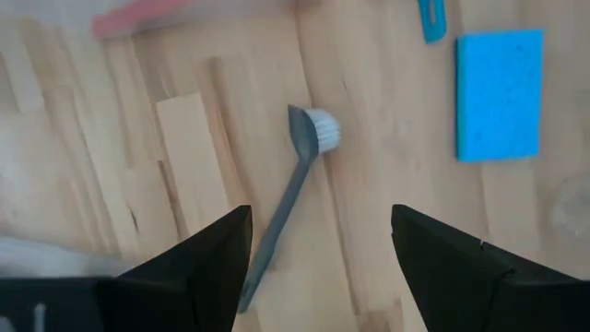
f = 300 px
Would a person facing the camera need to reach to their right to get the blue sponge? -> no
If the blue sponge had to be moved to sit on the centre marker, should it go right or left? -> left
